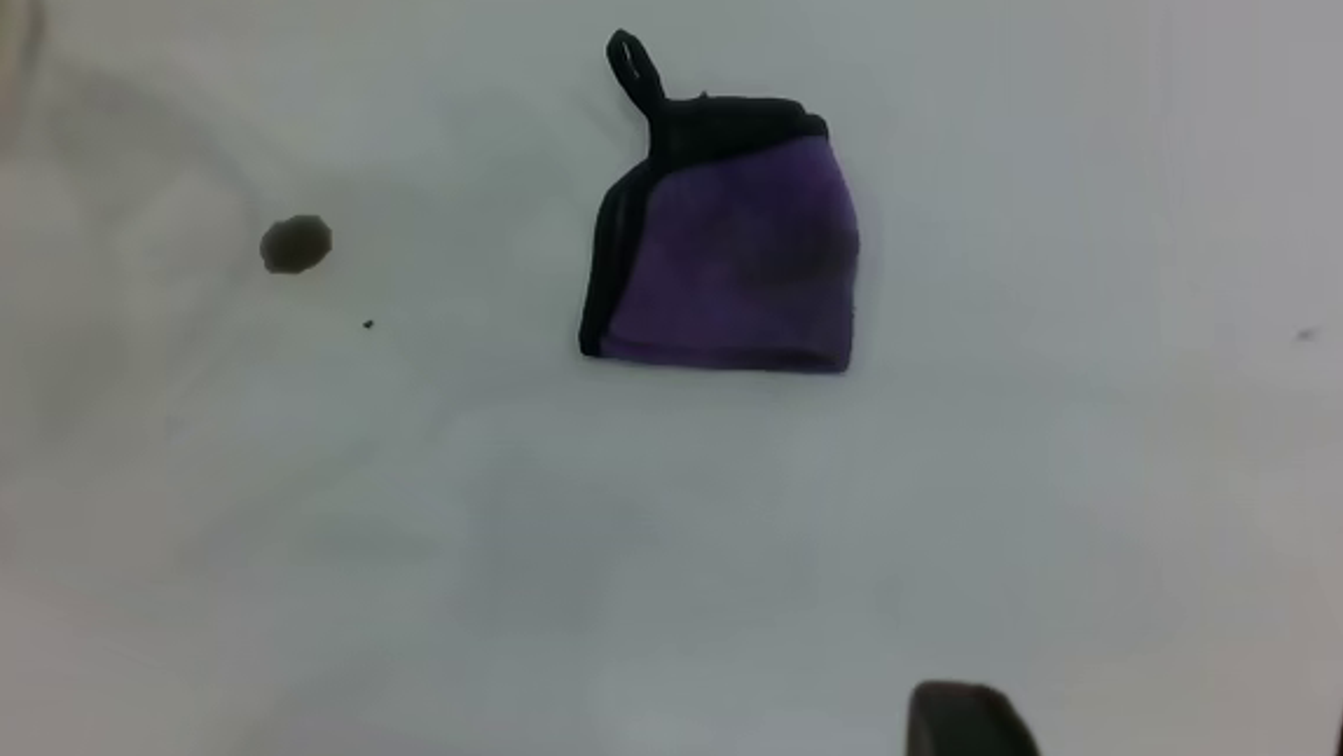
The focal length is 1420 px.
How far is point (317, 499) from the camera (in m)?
0.548
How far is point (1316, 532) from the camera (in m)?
0.502
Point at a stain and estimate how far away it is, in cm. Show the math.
Location: (293, 242)
Endpoints: (261, 256), (332, 233)
Span in the image = sqrt((332 - 261)**2 + (256 - 233)**2) = 75 px
Actual span ~ 3.2 cm
Depth = focal length * actual span / span in the image = 1420 * 3.2 / 75 = 60.6 cm
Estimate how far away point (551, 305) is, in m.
0.586
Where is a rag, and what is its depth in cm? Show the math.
Location: (735, 251)
Endpoints: (604, 195), (855, 219)
Span in the image = sqrt((855 - 604)**2 + (219 - 195)**2) = 252 px
Actual span ~ 10.4 cm
Depth = focal length * actual span / span in the image = 1420 * 10.4 / 252 = 58.6 cm
